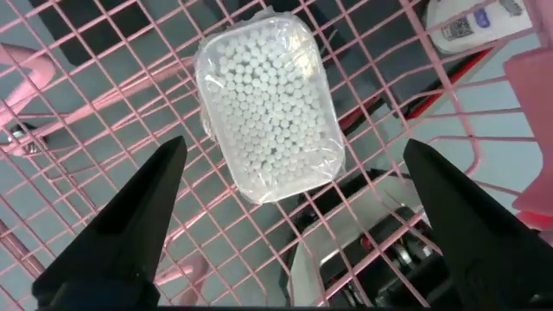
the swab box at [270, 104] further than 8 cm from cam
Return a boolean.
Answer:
true
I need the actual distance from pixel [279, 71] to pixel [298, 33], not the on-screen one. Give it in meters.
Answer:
0.020
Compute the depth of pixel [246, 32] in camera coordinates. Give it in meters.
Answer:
0.135
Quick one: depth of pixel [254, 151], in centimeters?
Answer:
14.5
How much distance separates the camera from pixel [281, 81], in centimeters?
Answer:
14.2
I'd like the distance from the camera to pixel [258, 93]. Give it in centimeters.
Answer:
14.1
